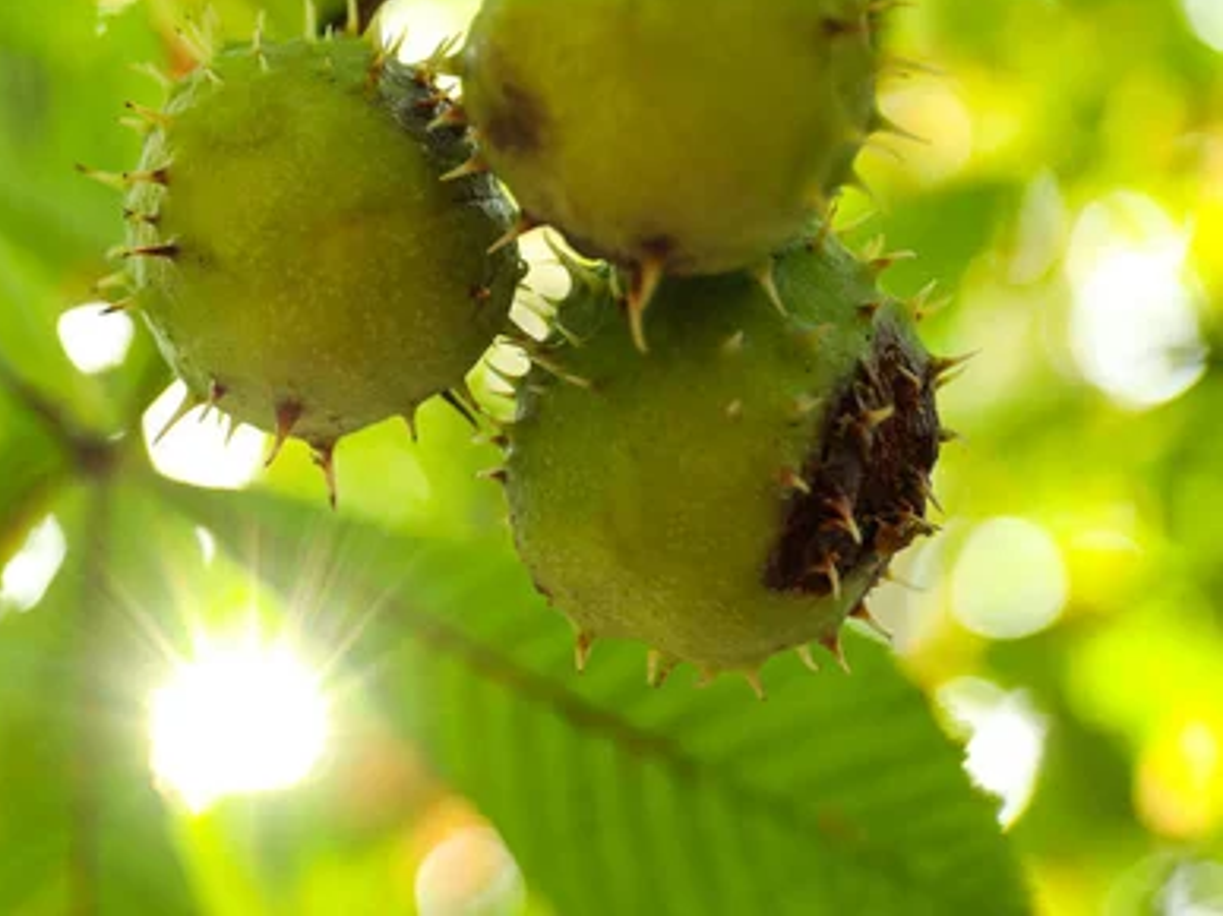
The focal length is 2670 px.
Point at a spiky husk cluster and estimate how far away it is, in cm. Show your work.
Position in the image: (314, 238)
Edge pixels: (219, 52), (409, 424)
Span in the image = sqrt((409 - 219)**2 + (424 - 52)**2) = 418 px
Physical span ~ 4.6 cm
Distance = focal length * physical span / span in the image = 2670 * 4.6 / 418 = 29.4 cm
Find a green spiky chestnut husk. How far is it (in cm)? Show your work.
Position in the image: (725, 459)
Edge pixels: (532, 576), (921, 345)
Span in the image = sqrt((921 - 532)**2 + (576 - 345)**2) = 452 px
Physical span ~ 4.9 cm
Distance = focal length * physical span / span in the image = 2670 * 4.9 / 452 = 28.9 cm
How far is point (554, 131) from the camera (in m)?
0.269
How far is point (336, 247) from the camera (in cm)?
29.1
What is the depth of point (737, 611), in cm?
28.8
